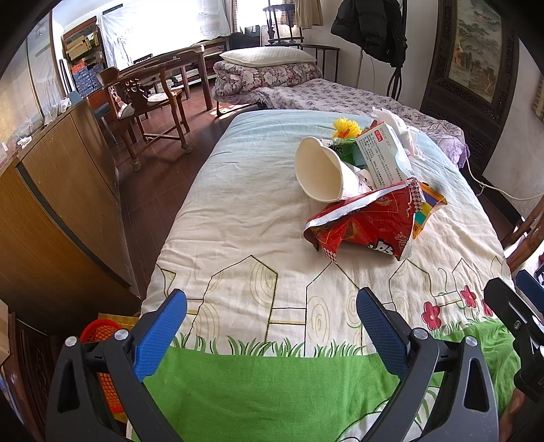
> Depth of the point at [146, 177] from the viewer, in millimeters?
Approximately 1180 millimeters.
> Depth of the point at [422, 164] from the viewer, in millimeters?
Approximately 293 millimeters.
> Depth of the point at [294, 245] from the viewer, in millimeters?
Approximately 205 millimeters.
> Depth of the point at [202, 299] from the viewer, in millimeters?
Approximately 172 millimeters.
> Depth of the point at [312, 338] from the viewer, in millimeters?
Approximately 148 millimeters.
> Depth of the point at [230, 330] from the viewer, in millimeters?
Approximately 154 millimeters.
